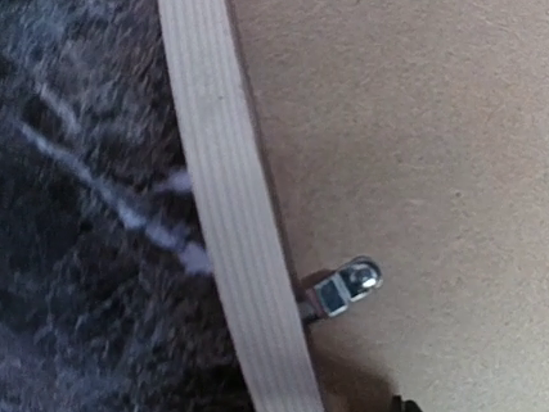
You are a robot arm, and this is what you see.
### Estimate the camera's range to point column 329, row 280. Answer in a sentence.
The depth is 9.8 centimetres.

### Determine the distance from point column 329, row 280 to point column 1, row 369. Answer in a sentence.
I get 9.2 centimetres.

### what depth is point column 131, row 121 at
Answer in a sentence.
I'd estimate 10.3 centimetres.

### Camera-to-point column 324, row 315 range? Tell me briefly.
About 9.7 centimetres.

